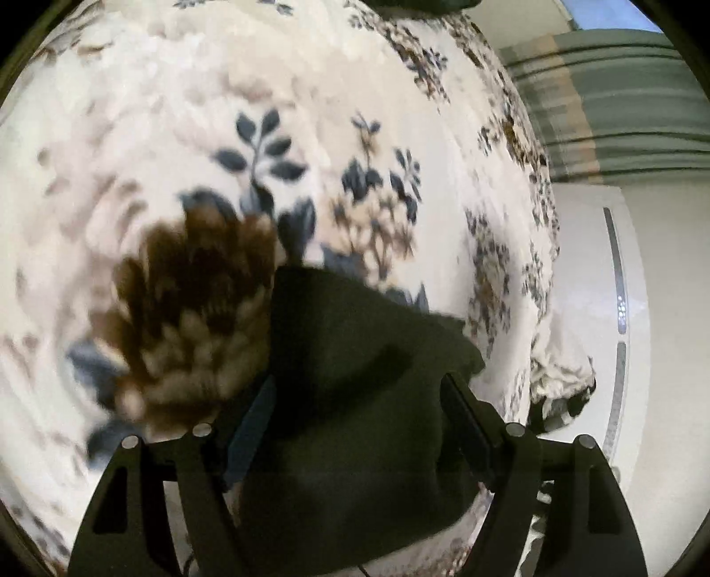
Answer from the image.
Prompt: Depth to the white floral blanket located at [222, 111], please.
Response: 12.3 centimetres from the camera.

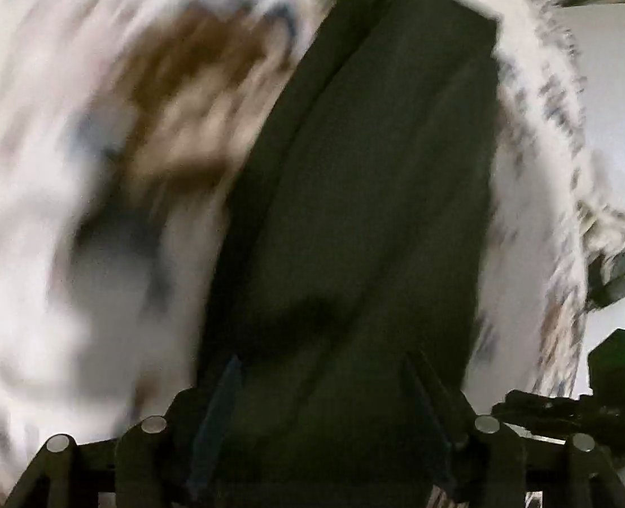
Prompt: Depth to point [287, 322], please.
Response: 19.8 centimetres from the camera.

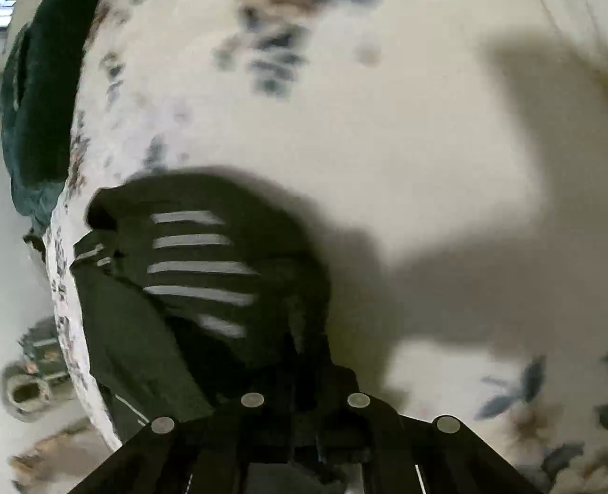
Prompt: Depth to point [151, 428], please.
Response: 6.0 centimetres from the camera.

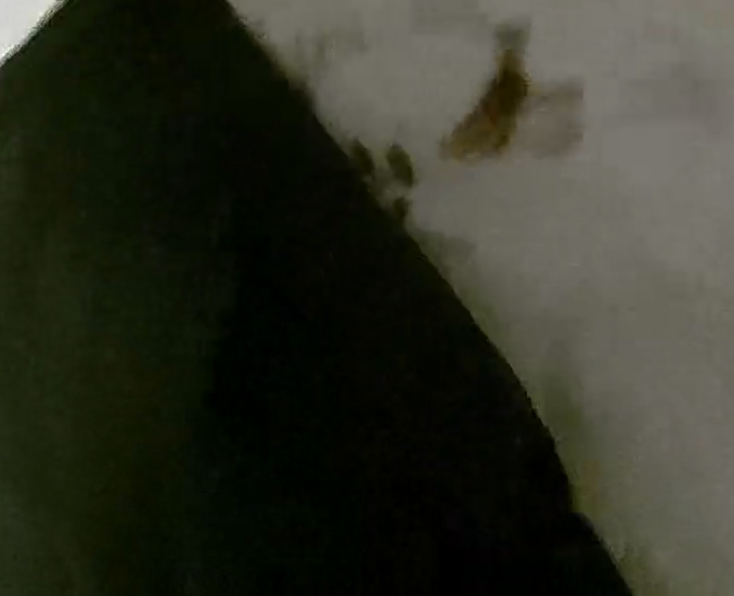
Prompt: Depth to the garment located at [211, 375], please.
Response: 15.0 centimetres from the camera.

